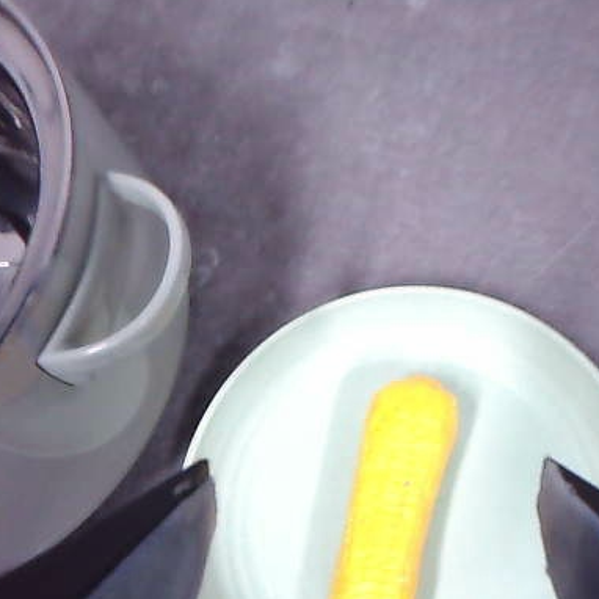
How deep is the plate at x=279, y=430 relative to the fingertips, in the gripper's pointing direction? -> 18.0 cm.
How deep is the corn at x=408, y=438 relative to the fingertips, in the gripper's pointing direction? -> 14.2 cm.
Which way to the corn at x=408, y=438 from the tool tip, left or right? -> Right.
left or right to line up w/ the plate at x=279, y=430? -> Left.
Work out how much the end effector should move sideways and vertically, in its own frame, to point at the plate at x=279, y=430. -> Left: 4.6 cm, down: 8.7 cm.
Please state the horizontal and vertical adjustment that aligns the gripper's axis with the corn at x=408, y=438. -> Right: 1.3 cm, down: 7.1 cm.
